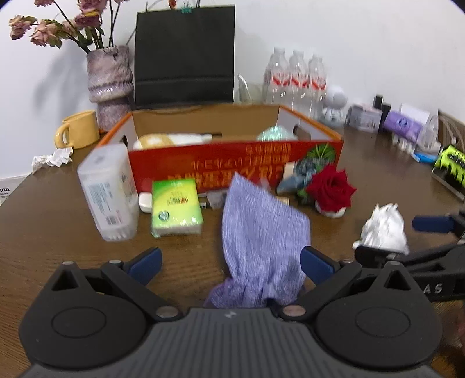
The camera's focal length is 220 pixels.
To help someone find the green tissue pack, should I tell them to look left of the purple drawstring pouch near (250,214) in the image?
yes

Looking from the camera, should the label 'the yellow mug is on the left of the purple drawstring pouch' be rejected?
no

Suppose scene points in front of the lens get negative z values. Which object's z is the maximum of the two, the green tissue pack or the yellow mug?
the green tissue pack

If a depth map placed the purple drawstring pouch at the distance where the yellow mug really is, would the mapped distance for the purple drawstring pouch be too low or too high?
too high

